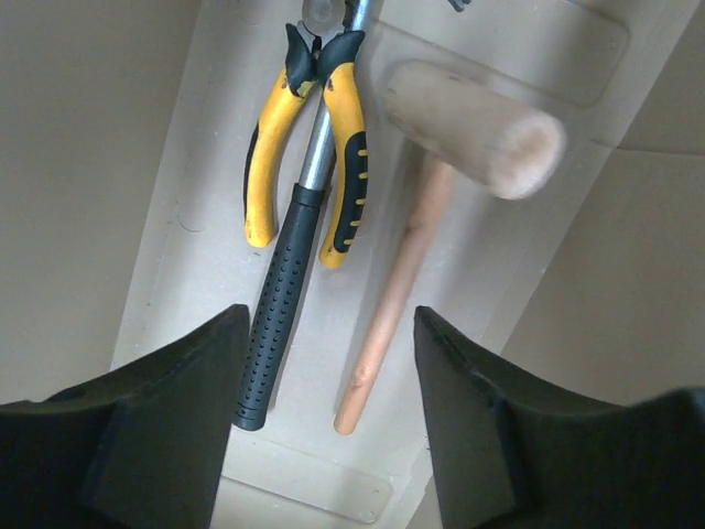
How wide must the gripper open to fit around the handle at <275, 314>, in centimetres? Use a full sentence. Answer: The handle at <275, 314> has a width of 1.9 cm.
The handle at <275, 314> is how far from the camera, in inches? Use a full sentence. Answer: Measured from the camera, the handle at <275, 314> is 8.3 in away.
